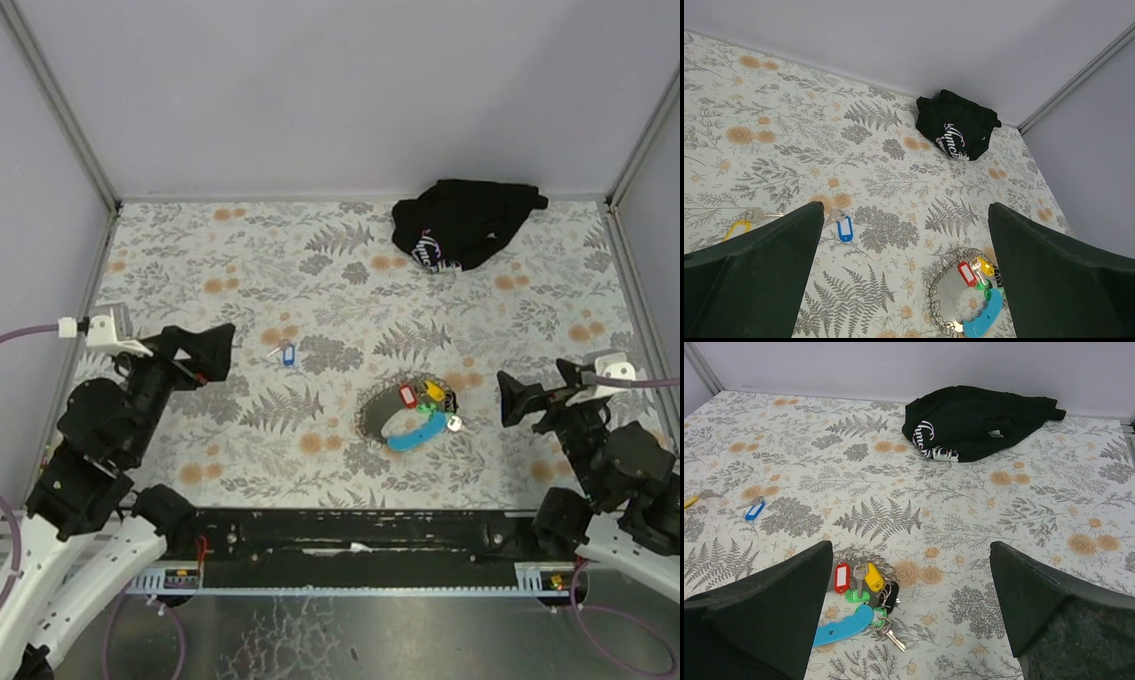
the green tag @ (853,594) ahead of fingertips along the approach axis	3.3 inches
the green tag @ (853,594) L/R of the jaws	left
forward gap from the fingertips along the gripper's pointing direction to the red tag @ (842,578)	4.3 inches
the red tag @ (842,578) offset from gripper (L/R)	left: 4.1 inches
